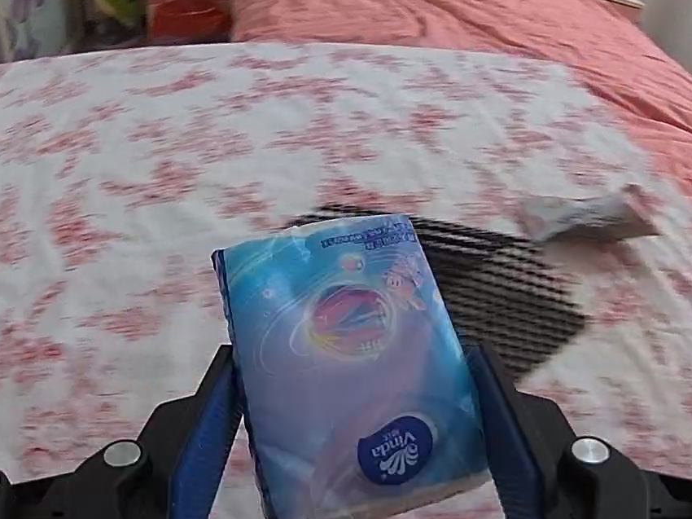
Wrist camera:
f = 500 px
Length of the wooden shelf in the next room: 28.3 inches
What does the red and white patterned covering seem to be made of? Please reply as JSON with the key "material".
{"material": "fabric"}
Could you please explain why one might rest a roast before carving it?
Resting lets the juices settle back into the meat, so less is lost when it is carved.
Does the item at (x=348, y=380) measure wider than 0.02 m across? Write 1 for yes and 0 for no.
1
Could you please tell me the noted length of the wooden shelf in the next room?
28.3 inches
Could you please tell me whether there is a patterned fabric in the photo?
Yes, there is.
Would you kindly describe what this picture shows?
A gripper holds a blue and purple Vinda packet above a white cloth with a red pattern, with a black mesh-like item and a small pale object lying on the cloth.
